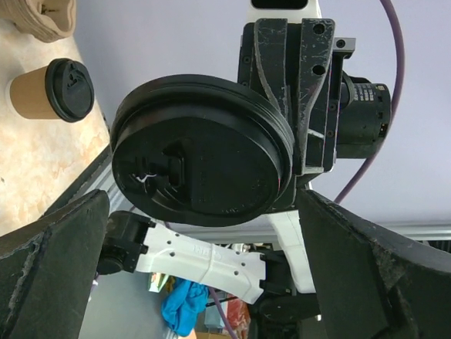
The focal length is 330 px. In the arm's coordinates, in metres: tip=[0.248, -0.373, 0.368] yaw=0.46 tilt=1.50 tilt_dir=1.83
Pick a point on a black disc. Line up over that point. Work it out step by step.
Black disc: at (202, 141)
Going straight down, the gripper lands: left of the image
Offset right in the image ≈ -0.020 m, ignoring height (the point only appears right of the landing spot because of the viewpoint)
Offset up in the image ≈ 0.016 m
Image right, in the arm's axes = (cos(yaw), sin(yaw)) = (cos(0.46), sin(0.46)) = (0.896, 0.444)
Image up, in the arm's axes = (-sin(yaw), cos(yaw)) = (-0.444, 0.896)
Move = offset right × image right + offset up × image up = -0.020 × (0.896, 0.444) + 0.016 × (-0.444, 0.896) = (-0.025, 0.005) m
Goal = tip + move = (0.248, -0.373) + (-0.025, 0.005) = (0.223, -0.368) m
Length of the move = √((-0.025)² + 0.005²) = 0.025 m
Lined up before the move (within 0.02 m)? 0.025 ≥ 0.02, so no
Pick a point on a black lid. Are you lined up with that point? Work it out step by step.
Black lid: at (68, 82)
Going straight down, the gripper lands: left of the image
Offset right in the image ≈ 0.144 m
Offset up in the image ≈ 0.243 m
Image right, in the arm's axes = (cos(yaw), sin(yaw)) = (cos(0.46), sin(0.46)) = (0.896, 0.444)
Image up, in the arm's axes = (-sin(yaw), cos(yaw)) = (-0.444, 0.896)
Move = offset right × image right + offset up × image up = 0.144 × (0.896, 0.444) + 0.243 × (-0.444, 0.896) = (0.021, 0.282) m
Goal = tip + move = (0.248, -0.373) + (0.021, 0.282) = (0.269, -0.091) m
Length of the move = √(0.021² + 0.282²) = 0.283 m
Lined up (within 0.02 m)? 0.283 ≥ 0.02, so no
